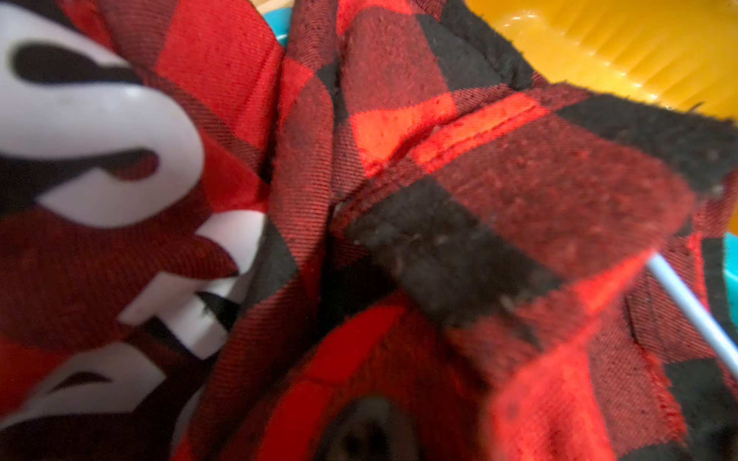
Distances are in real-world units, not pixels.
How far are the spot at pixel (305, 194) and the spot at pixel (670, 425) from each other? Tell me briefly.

Around 126 millimetres.

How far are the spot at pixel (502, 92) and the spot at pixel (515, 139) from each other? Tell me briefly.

Around 24 millimetres.

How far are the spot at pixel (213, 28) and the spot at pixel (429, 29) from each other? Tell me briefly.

Around 68 millimetres.

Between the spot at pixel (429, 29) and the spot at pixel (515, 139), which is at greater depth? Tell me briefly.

The spot at pixel (429, 29), by depth.

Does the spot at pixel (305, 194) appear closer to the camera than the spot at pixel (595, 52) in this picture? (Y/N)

Y.

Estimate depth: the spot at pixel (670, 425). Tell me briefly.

Around 77 millimetres.

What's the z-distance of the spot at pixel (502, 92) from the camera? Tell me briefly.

Roughly 80 millimetres from the viewpoint.

